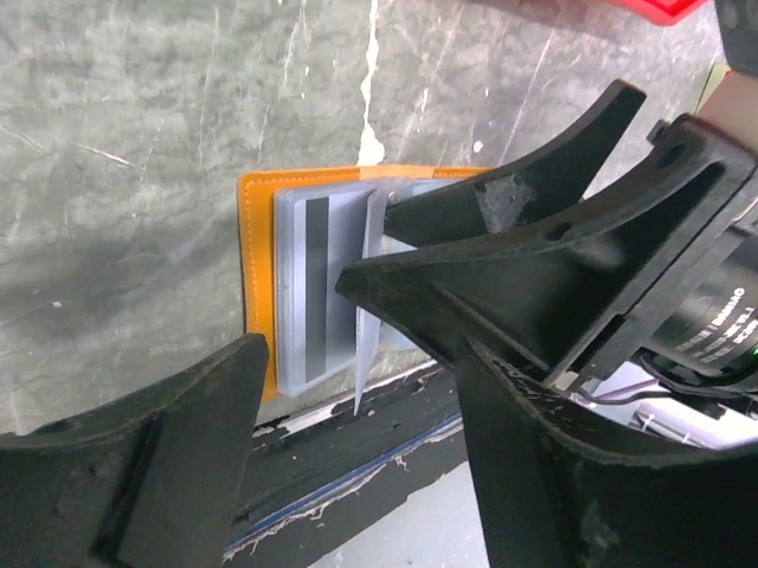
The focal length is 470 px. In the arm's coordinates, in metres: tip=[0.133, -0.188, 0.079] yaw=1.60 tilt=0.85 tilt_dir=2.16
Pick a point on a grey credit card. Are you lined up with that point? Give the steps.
Grey credit card: at (310, 284)
Where the gripper would land, going straight down: (264, 276)
Offset right in the image ~ 0.018 m
Offset up in the image ~ -0.008 m
Image right, in the arm's axes = (cos(yaw), sin(yaw)) = (cos(1.60), sin(1.60)) = (-0.029, 1.000)
Image up, in the arm's axes = (-sin(yaw), cos(yaw)) = (-1.000, -0.029)
Move = offset right * image right + offset up * image up = 0.018 * (-0.029, 1.000) + (-0.008) * (-1.000, -0.029) = (0.007, 0.018) m
Goal = tip + move = (0.133, -0.188) + (0.007, 0.018) = (0.140, -0.170) m
Distance to move = sqrt(0.007**2 + 0.018**2) = 0.019 m
Lined up (within 0.02 m)? 0.019 < 0.02, so yes
